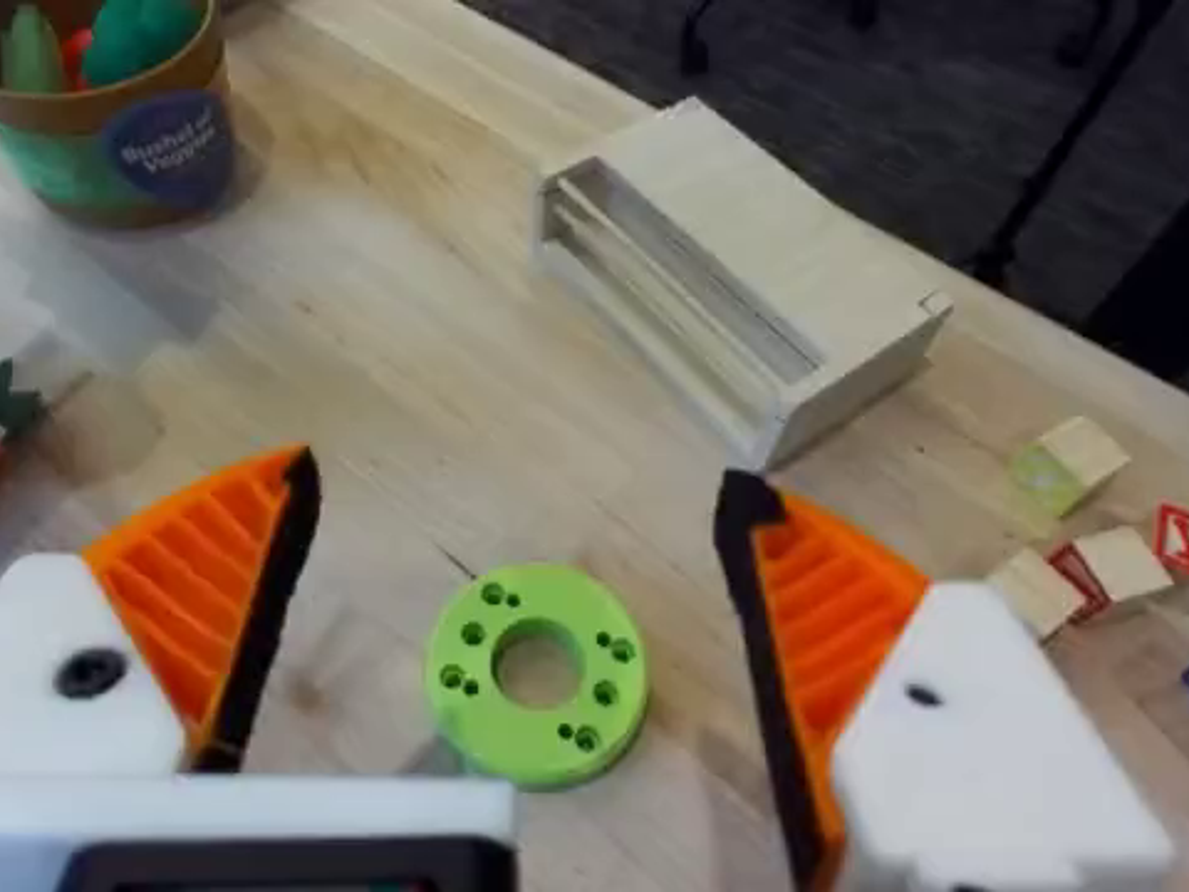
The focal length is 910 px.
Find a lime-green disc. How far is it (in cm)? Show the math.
Position in the image: (546, 747)
Endpoints: (536, 566), (536, 786)
Apparent span = 786 - 566 = 220 px
Real span ≈ 8.7 cm
Distance = focal length · real span / apparent span = 910 · 8.7 / 220 = 36.0 cm
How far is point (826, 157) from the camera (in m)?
1.84
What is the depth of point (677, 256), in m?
0.46
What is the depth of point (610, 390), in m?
0.46
